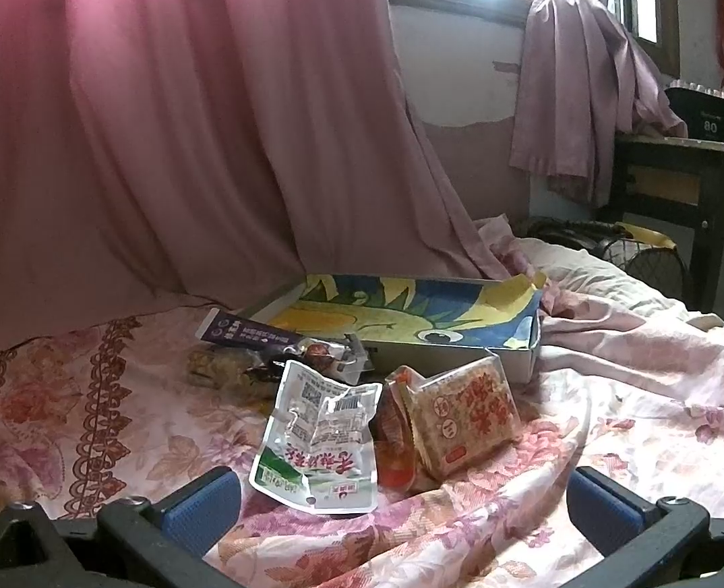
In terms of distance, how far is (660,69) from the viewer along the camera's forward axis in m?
1.12

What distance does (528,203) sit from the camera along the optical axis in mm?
1082

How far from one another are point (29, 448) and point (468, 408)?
40.1 centimetres

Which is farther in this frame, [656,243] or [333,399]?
[656,243]

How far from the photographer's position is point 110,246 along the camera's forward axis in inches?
30.26

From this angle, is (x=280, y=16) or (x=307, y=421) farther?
(x=280, y=16)

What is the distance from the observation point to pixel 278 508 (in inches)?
12.90

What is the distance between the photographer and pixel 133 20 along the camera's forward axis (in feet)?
2.10

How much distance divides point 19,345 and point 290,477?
46.5 cm

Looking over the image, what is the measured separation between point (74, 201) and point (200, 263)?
24.5cm

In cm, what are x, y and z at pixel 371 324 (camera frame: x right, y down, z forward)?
(1.2, 4.0, 65.1)

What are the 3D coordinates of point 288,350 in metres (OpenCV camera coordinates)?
(-0.071, 0.054, 0.484)

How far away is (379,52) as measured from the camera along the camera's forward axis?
751mm

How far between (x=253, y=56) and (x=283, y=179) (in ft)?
0.70

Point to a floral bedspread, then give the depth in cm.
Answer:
(702, 425), 39.4 cm

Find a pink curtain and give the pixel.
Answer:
[129,121]

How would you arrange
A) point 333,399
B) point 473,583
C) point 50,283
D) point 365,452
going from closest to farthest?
1. point 473,583
2. point 365,452
3. point 333,399
4. point 50,283

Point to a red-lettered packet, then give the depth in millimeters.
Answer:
(466,418), 391 millimeters

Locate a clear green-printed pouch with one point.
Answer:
[317,445]

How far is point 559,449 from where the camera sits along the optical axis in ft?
1.22

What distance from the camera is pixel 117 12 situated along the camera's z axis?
2.000ft

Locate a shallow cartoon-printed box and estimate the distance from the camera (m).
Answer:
(398, 317), 0.675 m
